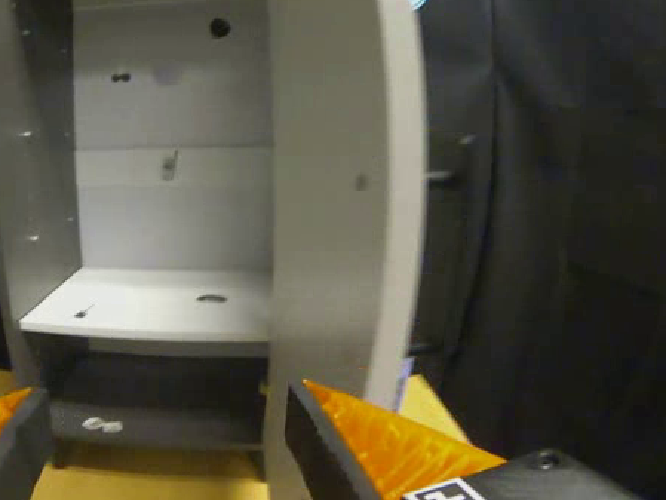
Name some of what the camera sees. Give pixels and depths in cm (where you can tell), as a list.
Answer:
- pale shelf (152, 310): 61.1 cm
- grey shoe cabinet (135, 138): 73.7 cm
- cabinet door (338, 125)

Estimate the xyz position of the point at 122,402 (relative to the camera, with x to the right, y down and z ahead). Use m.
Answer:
(-0.295, 0.275, 0.654)

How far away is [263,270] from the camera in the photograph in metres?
0.812

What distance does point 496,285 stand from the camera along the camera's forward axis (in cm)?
122.3

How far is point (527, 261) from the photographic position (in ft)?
3.732

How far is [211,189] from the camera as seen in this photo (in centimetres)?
78.9

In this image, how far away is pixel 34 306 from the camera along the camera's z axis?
557mm

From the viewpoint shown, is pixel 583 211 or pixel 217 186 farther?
pixel 583 211

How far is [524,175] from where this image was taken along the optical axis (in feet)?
3.680

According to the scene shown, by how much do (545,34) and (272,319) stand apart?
97.6 cm

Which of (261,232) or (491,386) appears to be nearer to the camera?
(261,232)

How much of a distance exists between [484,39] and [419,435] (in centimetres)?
123.1

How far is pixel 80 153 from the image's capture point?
2.368 feet

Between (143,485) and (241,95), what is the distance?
0.728 m

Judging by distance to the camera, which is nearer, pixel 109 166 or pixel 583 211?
pixel 109 166

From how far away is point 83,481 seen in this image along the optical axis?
23.52 inches

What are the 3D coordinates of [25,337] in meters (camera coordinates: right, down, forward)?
(-0.379, 0.143, 0.525)

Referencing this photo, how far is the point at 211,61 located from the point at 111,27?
0.611 feet
